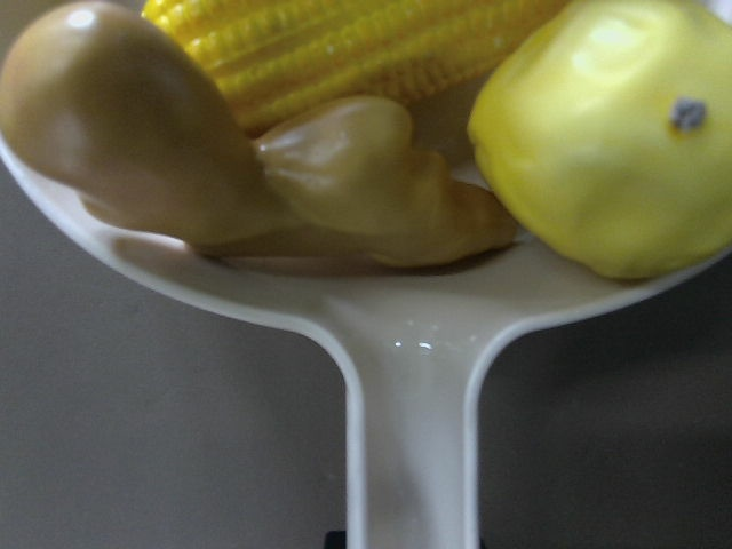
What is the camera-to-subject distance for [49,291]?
0.185 metres

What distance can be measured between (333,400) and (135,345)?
0.072 metres

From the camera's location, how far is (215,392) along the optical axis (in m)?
0.189

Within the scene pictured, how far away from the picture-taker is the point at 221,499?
0.194m

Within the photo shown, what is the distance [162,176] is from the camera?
115 millimetres

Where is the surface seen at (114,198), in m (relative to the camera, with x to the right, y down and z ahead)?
(-0.056, -0.018, 0.118)

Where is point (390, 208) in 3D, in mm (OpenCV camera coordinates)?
(6, -17, 134)

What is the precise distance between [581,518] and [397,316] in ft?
0.373

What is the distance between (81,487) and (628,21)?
0.224 metres

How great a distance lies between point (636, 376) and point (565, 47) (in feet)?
0.387

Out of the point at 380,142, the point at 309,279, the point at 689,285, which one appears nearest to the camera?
the point at 380,142

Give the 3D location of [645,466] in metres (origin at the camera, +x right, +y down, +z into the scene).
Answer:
(0.100, 0.067, 0.190)

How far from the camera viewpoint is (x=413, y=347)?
142mm

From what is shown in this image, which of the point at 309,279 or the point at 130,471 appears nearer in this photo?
the point at 309,279

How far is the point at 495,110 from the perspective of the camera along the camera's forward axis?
13.1cm

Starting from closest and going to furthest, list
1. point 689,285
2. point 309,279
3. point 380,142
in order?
point 380,142 → point 309,279 → point 689,285

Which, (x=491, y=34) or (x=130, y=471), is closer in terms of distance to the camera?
(x=491, y=34)

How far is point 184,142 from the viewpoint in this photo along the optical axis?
0.373 feet

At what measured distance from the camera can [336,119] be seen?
0.130m

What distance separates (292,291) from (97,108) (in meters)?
0.067

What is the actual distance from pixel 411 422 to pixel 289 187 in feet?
0.219

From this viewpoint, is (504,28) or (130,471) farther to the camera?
(130,471)

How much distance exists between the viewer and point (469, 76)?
0.510ft
